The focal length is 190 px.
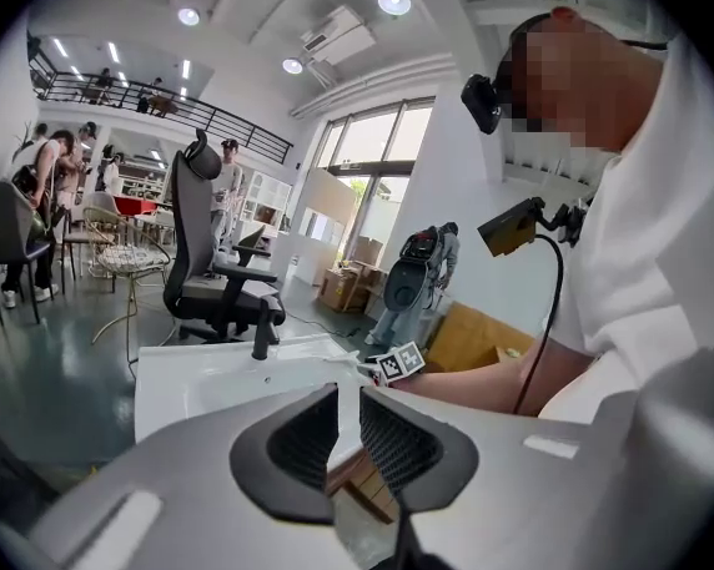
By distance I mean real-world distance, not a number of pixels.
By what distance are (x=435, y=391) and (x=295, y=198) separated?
5.579 m

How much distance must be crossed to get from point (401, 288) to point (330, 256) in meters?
2.213

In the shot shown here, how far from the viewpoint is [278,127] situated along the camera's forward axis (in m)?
4.659

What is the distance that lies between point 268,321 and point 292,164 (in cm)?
626.0

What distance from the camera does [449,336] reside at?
85.16 inches

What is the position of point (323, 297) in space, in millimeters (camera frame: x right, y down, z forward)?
(-483, 181, 2709)

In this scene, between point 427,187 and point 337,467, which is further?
point 427,187

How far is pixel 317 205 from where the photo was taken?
2.830 m

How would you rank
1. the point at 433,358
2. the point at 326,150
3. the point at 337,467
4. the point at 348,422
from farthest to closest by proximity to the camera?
the point at 326,150
the point at 433,358
the point at 348,422
the point at 337,467

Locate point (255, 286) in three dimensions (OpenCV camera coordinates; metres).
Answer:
(-0.593, 0.003, 1.011)

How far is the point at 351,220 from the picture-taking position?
147.13 inches

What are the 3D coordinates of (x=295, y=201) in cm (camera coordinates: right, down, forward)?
(-170.5, -236.4, 489.6)

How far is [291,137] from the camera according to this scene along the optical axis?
16.666ft

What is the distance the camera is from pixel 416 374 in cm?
41.2

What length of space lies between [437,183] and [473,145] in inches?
32.36

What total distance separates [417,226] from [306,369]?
103.20 inches

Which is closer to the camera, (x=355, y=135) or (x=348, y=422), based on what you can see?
(x=348, y=422)

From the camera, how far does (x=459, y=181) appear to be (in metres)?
2.295

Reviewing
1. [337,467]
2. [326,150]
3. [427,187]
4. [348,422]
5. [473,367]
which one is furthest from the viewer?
[326,150]

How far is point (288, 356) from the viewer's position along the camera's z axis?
20.94 inches

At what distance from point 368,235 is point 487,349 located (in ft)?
9.012

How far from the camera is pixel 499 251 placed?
48.0cm

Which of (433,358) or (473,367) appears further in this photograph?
(433,358)
